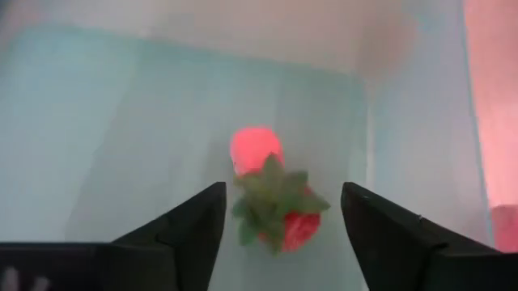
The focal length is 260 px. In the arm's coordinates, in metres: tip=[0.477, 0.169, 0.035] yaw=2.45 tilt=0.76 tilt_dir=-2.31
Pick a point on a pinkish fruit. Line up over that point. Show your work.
Pinkish fruit: at (256, 149)
Going straight down, the gripper lands at: (283, 198)
Offset right in the image ≈ -0.013 m
Offset up in the image ≈ 0.025 m
Image right, in the arm's axes = (cos(yaw), sin(yaw)) = (cos(2.45), sin(2.45)) = (-0.770, 0.638)
Image up, in the arm's axes = (-sin(yaw), cos(yaw)) = (-0.638, -0.770)
Move = offset right × image right + offset up × image up = -0.013 × (-0.770, 0.638) + 0.025 × (-0.638, -0.770) = (-0.006, -0.028) m
Goal = tip + move = (0.477, 0.169) + (-0.006, -0.028) = (0.471, 0.141) m
Length of the move = √((-0.006)² + (-0.028)²) = 0.029 m
Lined up before moving (within 0.02 m)? 0.029 ≥ 0.02, so no
